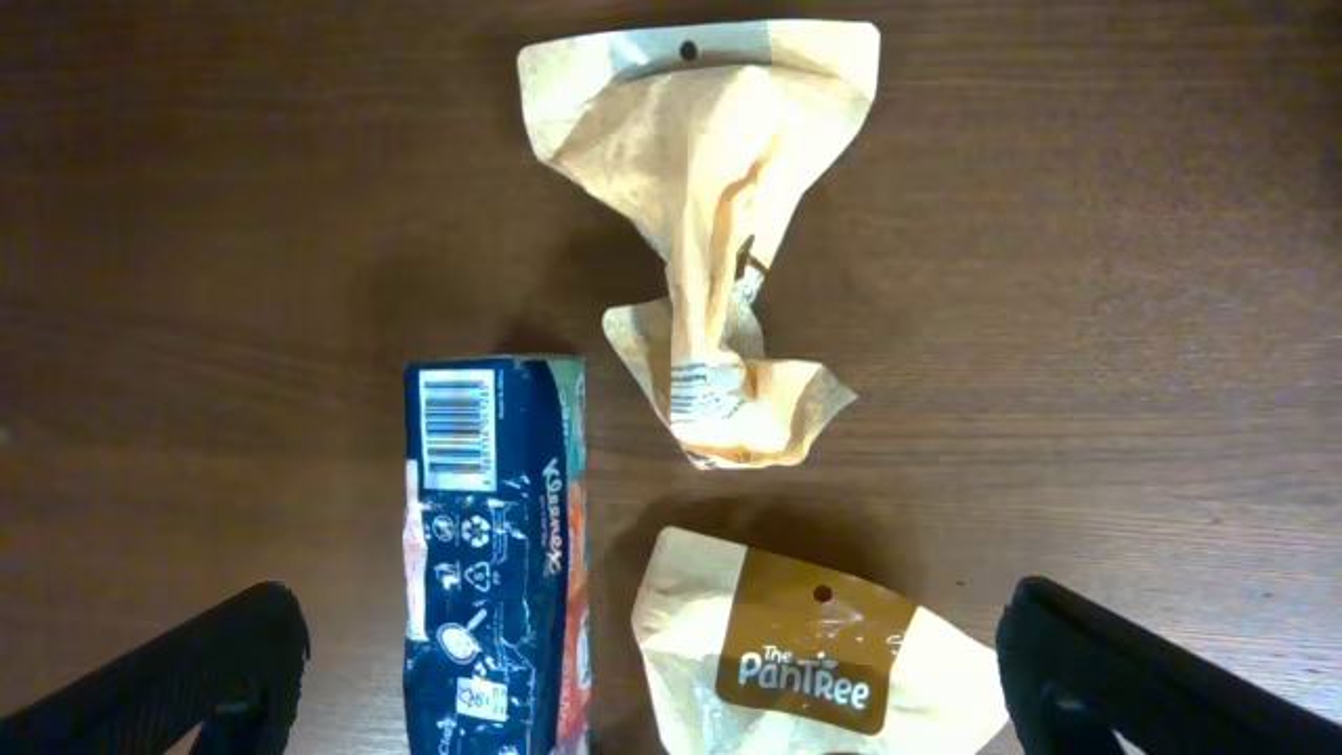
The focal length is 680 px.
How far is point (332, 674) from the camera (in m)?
0.351
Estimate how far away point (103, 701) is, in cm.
6.3
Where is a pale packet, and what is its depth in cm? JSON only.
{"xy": [799, 661], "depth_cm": 27.9}
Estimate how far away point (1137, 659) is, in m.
0.069
